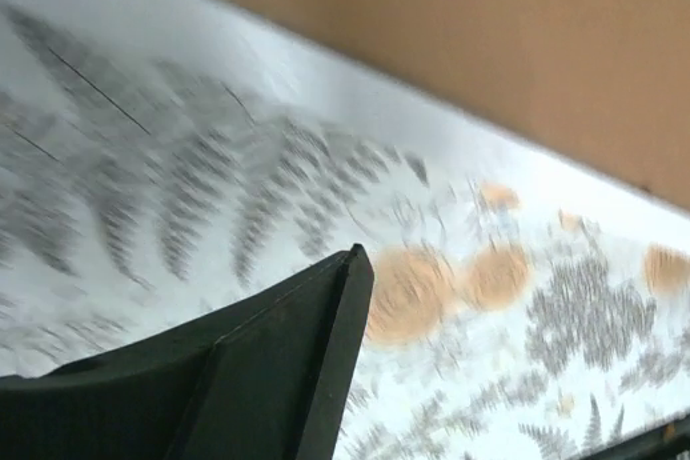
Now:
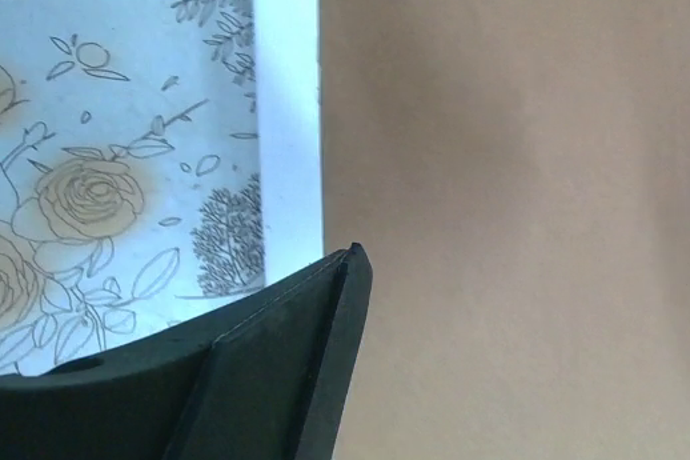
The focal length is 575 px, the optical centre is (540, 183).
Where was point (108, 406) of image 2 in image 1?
on the gripper
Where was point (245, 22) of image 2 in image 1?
out of view
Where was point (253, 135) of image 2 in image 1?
out of view
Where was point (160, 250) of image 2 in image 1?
out of view
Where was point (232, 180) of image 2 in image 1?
out of view
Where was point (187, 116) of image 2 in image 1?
out of view
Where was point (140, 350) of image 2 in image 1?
on the gripper
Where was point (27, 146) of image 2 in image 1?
out of view
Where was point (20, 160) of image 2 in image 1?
out of view
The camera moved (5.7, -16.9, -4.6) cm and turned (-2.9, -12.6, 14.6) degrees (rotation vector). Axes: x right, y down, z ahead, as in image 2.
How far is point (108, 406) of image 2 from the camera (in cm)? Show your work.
In image 1: it moves with the camera, so can't triangulate
Depth ≈ 6.0 cm
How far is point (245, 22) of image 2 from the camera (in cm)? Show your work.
In image 1: out of view, so can't triangulate
Depth ≈ 18.4 cm
